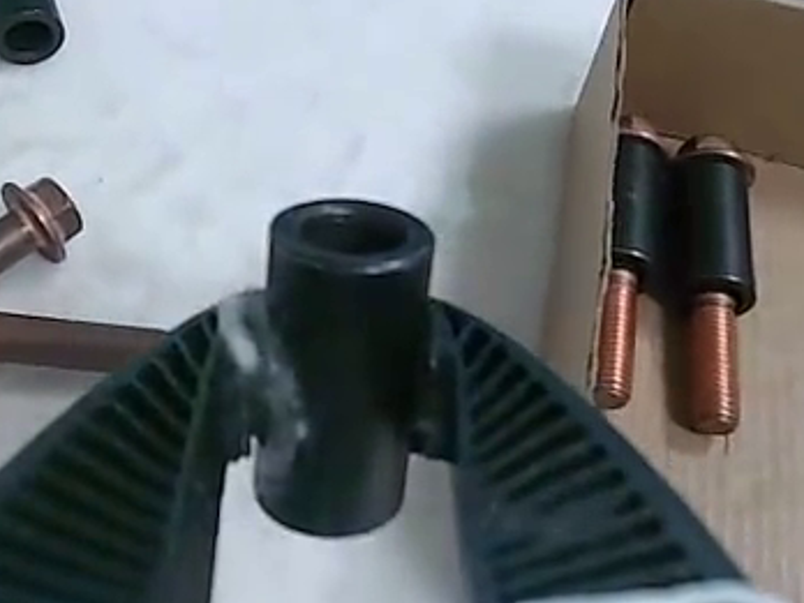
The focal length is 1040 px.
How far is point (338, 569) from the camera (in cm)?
20.5
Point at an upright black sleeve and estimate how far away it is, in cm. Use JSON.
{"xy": [347, 350], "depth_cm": 11.7}
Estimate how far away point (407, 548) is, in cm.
21.0
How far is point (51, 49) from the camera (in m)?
0.28
